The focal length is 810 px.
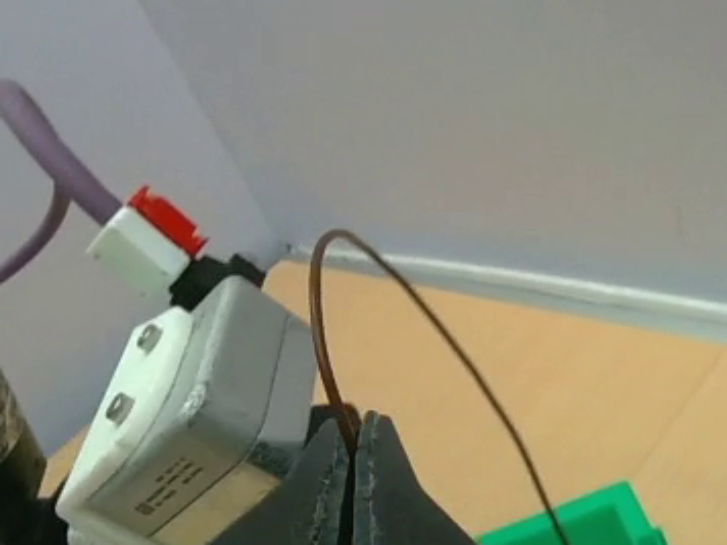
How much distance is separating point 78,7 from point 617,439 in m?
0.625

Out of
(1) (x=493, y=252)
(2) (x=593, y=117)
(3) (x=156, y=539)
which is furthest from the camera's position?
(1) (x=493, y=252)

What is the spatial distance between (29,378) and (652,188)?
1.940 feet

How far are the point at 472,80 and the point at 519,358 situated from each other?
7.66 inches

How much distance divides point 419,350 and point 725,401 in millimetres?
243

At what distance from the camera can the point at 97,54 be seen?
79.3cm

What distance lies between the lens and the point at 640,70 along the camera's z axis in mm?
460

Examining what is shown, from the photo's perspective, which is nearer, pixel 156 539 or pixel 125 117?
pixel 156 539

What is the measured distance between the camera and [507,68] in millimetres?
530

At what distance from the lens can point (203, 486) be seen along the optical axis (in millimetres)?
155

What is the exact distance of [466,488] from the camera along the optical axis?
48.5cm

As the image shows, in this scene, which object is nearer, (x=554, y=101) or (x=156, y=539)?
(x=156, y=539)

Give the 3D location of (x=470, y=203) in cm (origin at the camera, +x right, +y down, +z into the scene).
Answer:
(8.5, -5.4, 64.7)

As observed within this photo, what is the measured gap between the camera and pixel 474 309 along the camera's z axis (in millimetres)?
642

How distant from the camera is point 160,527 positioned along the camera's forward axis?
6.45 inches

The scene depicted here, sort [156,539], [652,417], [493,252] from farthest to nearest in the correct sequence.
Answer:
1. [493,252]
2. [652,417]
3. [156,539]

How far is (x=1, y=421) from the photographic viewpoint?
20.3 centimetres

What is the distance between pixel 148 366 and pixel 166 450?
0.064 ft

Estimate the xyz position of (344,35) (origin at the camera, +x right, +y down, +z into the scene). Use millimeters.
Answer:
(-14, -179, 627)

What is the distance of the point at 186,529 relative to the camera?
16.6 cm

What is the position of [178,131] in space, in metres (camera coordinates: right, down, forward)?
(-0.190, -0.144, 0.851)

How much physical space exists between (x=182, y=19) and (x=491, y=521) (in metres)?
0.553

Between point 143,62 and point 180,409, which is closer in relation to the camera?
point 180,409
